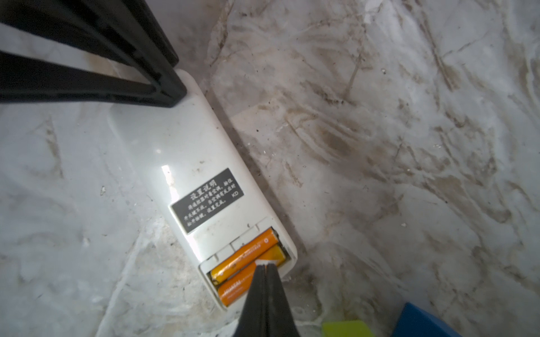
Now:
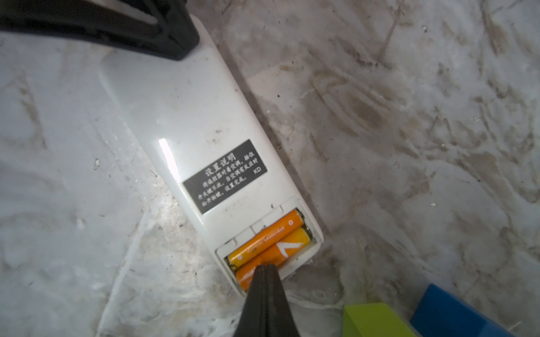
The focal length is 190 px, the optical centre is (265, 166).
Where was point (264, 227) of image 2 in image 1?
[242, 244]
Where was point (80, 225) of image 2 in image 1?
[85, 243]
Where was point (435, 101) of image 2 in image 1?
[398, 131]
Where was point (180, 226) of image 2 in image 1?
[171, 244]
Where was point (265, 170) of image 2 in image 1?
[242, 194]
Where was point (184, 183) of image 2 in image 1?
[172, 206]
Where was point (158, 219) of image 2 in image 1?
[152, 238]
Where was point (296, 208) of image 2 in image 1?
[271, 227]
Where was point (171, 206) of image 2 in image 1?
[164, 226]
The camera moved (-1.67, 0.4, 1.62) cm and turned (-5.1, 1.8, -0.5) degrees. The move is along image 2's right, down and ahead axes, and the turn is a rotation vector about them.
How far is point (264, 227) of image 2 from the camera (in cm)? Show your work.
Match in image 1: (242, 244)
Lens distortion: small
Without the rotation = (242, 244) rotated by (5.1, -1.8, 0.5) degrees = (236, 225)
Parallax in x = 236 - 264 = -28 px
Pixels from centre = 236 - 265 = -29 px
Depth = (focal length * move right - pixels from centre * move ahead) / parallax = (190 * (-1.67) - (-29) * 1.62) / (-28) = (-317.3 - (-46.98)) / (-28) = -270.32 / (-28) = 9.7 cm
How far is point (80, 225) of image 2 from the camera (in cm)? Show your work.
Match in image 1: (85, 243)
Lens distortion: small
Without the rotation = (85, 243) rotated by (5.1, -1.8, 0.5) degrees = (79, 224)
Parallax in x = 79 - 80 = -1 px, too small to triangulate
Depth by eye ~ 10.2 cm
